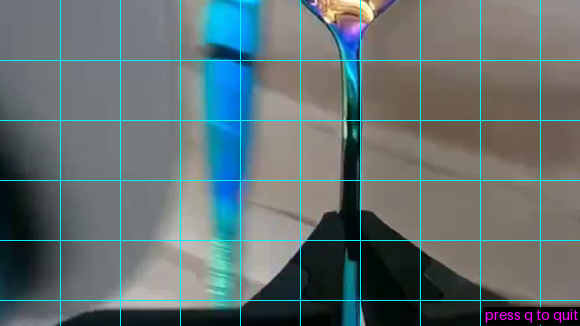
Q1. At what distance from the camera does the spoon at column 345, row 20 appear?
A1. ~9.2 centimetres

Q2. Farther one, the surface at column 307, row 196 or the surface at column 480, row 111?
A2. the surface at column 307, row 196

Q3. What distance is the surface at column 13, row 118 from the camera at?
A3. ~19.8 centimetres

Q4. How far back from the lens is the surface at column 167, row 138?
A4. ~16.5 centimetres

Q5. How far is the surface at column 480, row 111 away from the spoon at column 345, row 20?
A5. ~5.4 centimetres

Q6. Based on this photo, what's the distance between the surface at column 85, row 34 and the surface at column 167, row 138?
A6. ~5.5 centimetres

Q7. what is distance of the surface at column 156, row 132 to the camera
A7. ~16.6 centimetres

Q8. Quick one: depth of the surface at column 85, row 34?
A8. ~16.2 centimetres

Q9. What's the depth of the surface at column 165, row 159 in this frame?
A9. ~16.9 centimetres

